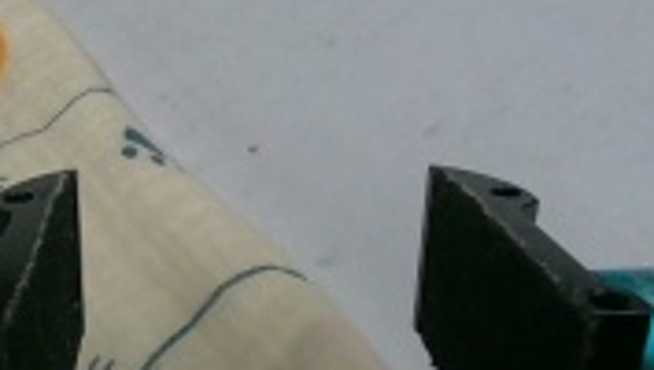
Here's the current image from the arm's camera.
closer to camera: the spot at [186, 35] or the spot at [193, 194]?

The spot at [193, 194]

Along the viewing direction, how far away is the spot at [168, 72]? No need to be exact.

~19 cm

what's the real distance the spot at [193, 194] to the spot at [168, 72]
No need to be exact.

~4 cm

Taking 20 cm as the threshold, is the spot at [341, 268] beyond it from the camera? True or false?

False

